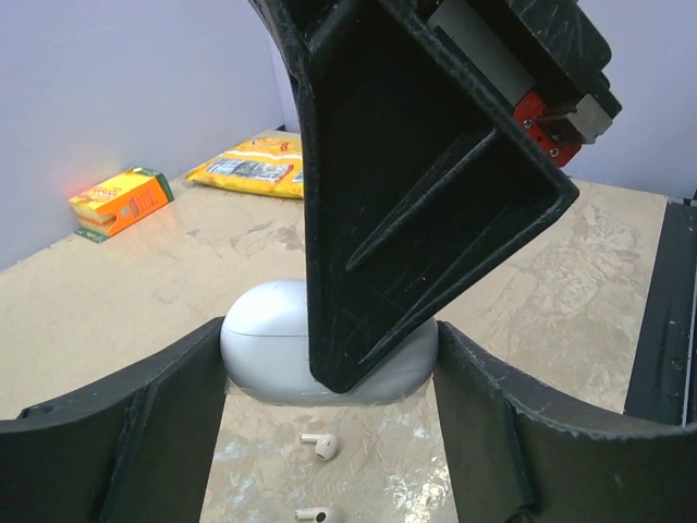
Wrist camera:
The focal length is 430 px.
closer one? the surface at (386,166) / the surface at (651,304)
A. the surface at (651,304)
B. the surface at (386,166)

B. the surface at (386,166)

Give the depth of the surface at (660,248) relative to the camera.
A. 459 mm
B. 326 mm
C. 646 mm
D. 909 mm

A. 459 mm

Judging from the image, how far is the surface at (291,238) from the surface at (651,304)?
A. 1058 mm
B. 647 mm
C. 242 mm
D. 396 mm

D. 396 mm

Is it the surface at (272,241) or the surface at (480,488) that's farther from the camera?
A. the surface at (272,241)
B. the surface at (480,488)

A. the surface at (272,241)

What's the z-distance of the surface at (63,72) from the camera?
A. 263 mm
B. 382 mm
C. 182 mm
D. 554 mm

D. 554 mm

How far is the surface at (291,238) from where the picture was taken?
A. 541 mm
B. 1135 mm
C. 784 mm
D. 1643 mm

A. 541 mm

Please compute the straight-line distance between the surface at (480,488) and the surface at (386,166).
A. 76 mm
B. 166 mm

A. 76 mm

